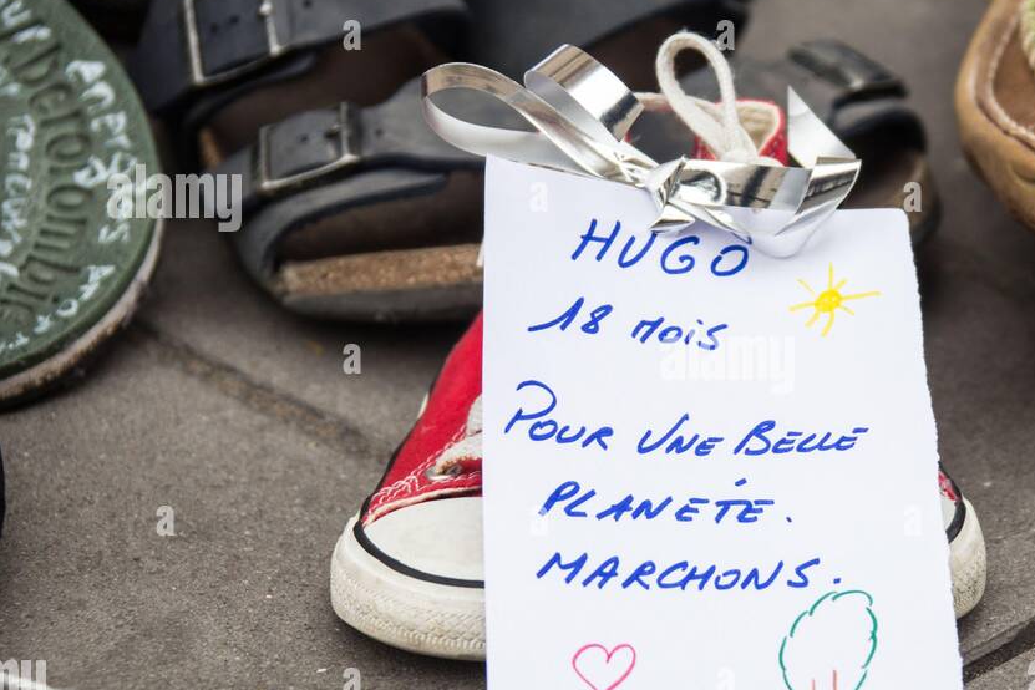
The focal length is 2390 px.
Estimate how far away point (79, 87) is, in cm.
65.9
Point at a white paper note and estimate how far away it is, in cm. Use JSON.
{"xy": [706, 496], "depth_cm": 53.7}
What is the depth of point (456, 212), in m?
0.672
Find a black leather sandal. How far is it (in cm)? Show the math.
Pixel: (425, 189)
Opposite edges: (236, 233), (911, 112)
Size in the image = √((911 − 236)² + (233 − 112)²) = 686 px
True size ≈ 19.1 cm
Depth = focal length × true size / size in the image = 2390 × 19.1 / 686 = 66.5 cm
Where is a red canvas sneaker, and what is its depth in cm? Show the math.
Pixel: (441, 532)
Opposite edges: (349, 532), (980, 536)
Size in the image = √((980 − 349)² + (536 − 532)²) = 631 px
True size ≈ 14.6 cm
Depth = focal length × true size / size in the image = 2390 × 14.6 / 631 = 55.3 cm
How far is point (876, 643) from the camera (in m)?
0.532
